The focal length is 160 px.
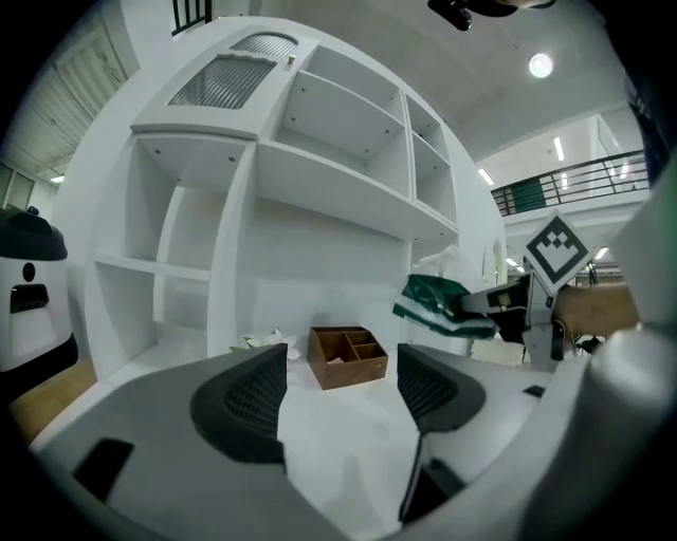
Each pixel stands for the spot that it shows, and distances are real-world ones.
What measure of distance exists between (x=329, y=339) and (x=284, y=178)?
1.513 ft

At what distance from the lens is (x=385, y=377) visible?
411 mm

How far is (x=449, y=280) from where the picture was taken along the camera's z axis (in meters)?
0.23

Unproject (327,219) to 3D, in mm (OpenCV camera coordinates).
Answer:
(-46, -188, 579)

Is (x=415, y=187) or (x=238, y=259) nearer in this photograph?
(x=238, y=259)

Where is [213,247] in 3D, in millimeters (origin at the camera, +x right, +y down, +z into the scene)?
(-393, -68, 419)

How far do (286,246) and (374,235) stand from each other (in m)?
0.37

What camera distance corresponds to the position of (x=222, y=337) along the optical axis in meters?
0.24

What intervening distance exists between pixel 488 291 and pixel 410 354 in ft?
0.59

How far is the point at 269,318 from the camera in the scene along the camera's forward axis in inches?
19.56

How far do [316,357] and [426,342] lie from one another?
1.554 feet

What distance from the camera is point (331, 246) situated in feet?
1.93

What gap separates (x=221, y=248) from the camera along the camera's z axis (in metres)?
0.21

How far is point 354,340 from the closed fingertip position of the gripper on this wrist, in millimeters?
427

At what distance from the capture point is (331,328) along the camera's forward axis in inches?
19.94

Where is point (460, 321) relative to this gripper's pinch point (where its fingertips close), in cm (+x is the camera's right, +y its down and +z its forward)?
(16.7, 2.2, 8.3)

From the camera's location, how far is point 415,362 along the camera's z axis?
69mm

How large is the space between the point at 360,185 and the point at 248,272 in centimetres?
41.9

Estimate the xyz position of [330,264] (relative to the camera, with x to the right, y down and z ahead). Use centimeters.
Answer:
(-3.3, -1.8, 58.4)

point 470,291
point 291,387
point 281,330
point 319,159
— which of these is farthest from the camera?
point 281,330

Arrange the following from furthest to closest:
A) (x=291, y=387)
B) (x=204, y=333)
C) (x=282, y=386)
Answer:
(x=204, y=333) → (x=291, y=387) → (x=282, y=386)

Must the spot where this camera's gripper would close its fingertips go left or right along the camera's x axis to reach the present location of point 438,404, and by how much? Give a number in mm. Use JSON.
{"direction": "right", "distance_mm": 32}

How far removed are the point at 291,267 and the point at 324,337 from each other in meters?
0.25

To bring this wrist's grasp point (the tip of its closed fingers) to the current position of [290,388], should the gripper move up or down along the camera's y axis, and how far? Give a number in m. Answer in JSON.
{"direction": "down", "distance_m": 0.228}

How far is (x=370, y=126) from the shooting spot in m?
0.45

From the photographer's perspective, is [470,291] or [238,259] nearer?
[470,291]

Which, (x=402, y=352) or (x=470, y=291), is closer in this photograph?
(x=402, y=352)
